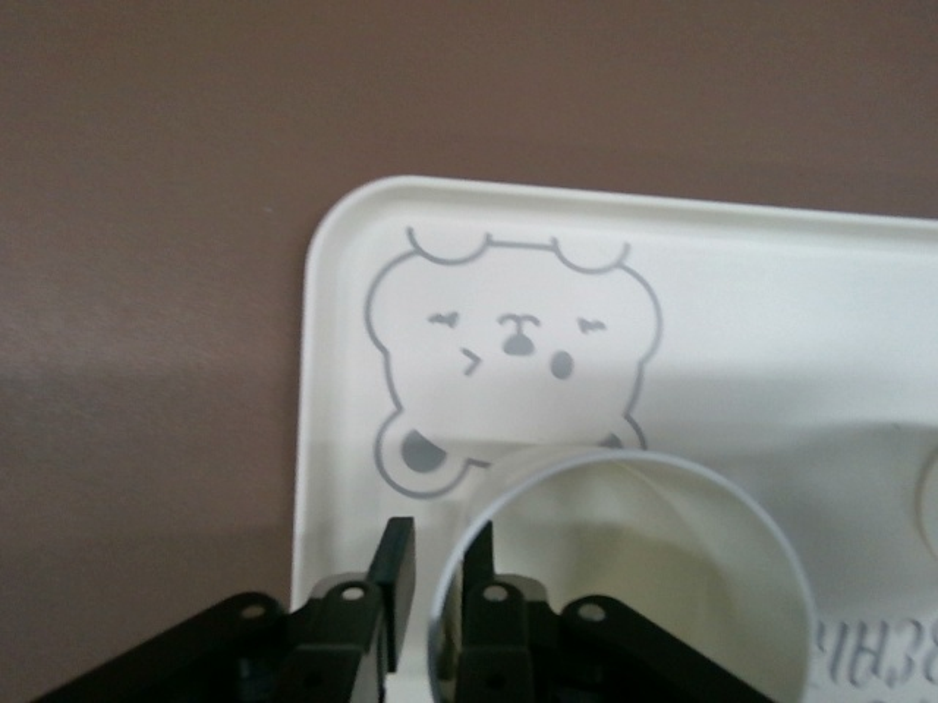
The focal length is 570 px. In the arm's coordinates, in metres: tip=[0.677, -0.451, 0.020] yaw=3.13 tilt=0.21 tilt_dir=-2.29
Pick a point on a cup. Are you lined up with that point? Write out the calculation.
Cup: pixel (650, 530)
Spot straight below the gripper: (438, 572)
Gap right in the image ≈ 0.073 m
Gap up in the image ≈ 0.005 m
Image right, in the arm's axes = (cos(yaw), sin(yaw)) = (cos(3.13), sin(3.13)) = (-1.000, 0.012)
Image up, in the arm's axes = (-sin(yaw), cos(yaw)) = (-0.012, -1.000)
Move = gap right * image right + gap up * image up = 0.073 * (-1.000, 0.012) + 0.005 * (-0.012, -1.000) = (-0.073, -0.004) m
Target = tip + move = (0.677, -0.451) + (-0.073, -0.004) = (0.604, -0.455) m
Distance to move = sqrt((-0.073)^2 + (-0.004)^2) = 0.073 m
Lined up (within 0.02 m)? 0.073 >= 0.02, so no
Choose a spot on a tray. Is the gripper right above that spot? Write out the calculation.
Tray: pixel (487, 321)
Spot straight below the gripper: (438, 572)
Gap right in the image ≈ 0.020 m
Gap up in the image ≈ 0.076 m
Image right, in the arm's axes = (cos(yaw), sin(yaw)) = (cos(3.13), sin(3.13)) = (-1.000, 0.012)
Image up, in the arm's axes = (-sin(yaw), cos(yaw)) = (-0.012, -1.000)
Move = gap right * image right + gap up * image up = 0.020 * (-1.000, 0.012) + 0.076 * (-0.012, -1.000) = (-0.021, -0.076) m
Target = tip + move = (0.677, -0.451) + (-0.021, -0.076) = (0.656, -0.527) m
Distance to move = sqrt((-0.021)^2 + (-0.076)^2) = 0.079 m
Lined up (within 0.02 m)? 0.079 >= 0.02, so no
